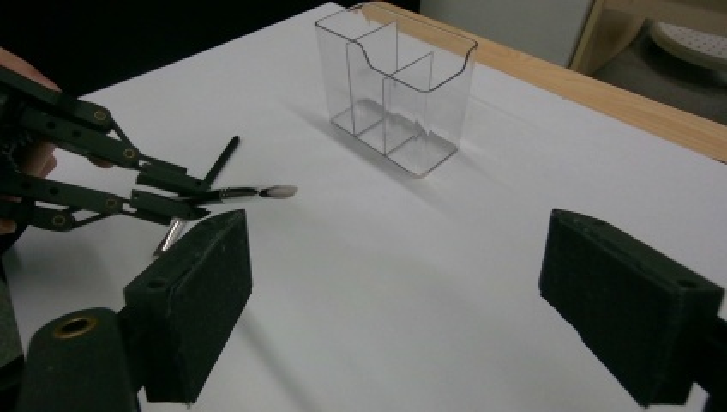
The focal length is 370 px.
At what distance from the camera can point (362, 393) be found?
214 mm

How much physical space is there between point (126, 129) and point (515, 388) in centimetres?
43.4

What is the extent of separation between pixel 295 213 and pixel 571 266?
24.3 cm

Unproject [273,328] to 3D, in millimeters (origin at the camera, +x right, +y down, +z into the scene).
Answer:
(-58, 80, 243)

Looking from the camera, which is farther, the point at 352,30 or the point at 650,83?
the point at 650,83

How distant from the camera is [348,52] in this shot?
29.9 centimetres

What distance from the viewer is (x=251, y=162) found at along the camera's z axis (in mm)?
354

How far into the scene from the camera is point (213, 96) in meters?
0.435

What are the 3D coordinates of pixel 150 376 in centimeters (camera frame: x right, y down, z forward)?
(-3.7, 3.0, 6.5)

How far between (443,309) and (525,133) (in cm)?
20.7

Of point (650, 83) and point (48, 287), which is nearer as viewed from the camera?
point (48, 287)

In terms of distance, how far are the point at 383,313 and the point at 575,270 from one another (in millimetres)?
172

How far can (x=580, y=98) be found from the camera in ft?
1.395

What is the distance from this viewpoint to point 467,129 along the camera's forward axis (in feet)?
1.208

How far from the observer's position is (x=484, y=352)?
22.5 cm

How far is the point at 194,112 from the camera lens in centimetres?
41.5

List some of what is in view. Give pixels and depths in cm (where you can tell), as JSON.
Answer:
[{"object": "brush", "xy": [258, 191]}, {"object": "organizer", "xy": [398, 84], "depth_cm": 27.6}]
